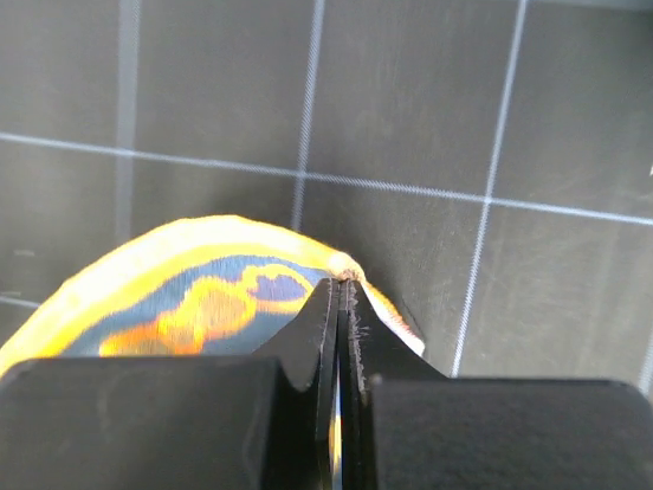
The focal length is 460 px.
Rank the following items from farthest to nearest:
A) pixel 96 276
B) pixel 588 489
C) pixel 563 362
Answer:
pixel 563 362 > pixel 96 276 > pixel 588 489

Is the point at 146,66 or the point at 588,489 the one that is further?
the point at 146,66

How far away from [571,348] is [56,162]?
0.333 metres

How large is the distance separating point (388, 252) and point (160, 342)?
130mm

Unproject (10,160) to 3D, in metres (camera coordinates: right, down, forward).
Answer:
(-0.203, -0.054, 0.302)

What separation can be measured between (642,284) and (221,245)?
0.225 metres

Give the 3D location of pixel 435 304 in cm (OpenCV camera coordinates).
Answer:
(6.4, 3.5, 27.0)

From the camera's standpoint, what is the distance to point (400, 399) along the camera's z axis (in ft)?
0.107

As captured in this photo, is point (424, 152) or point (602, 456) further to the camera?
point (424, 152)

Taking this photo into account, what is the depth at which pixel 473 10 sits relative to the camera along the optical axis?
23.6 cm

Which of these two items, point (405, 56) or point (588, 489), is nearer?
point (588, 489)

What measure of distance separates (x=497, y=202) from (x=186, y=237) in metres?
0.164

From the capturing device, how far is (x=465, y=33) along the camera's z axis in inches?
9.40

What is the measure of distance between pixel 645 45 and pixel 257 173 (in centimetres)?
21.7

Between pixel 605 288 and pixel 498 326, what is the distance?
62 mm

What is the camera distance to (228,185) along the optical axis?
27.9 centimetres

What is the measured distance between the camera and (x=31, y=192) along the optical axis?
30.4 cm

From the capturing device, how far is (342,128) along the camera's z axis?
260 millimetres

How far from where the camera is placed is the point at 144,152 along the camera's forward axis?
284mm

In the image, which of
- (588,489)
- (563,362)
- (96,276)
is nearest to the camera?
(588,489)

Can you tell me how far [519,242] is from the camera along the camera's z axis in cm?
25.4

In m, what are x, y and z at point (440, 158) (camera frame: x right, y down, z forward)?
(0.063, -0.048, 0.253)

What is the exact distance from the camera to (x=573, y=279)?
253 mm
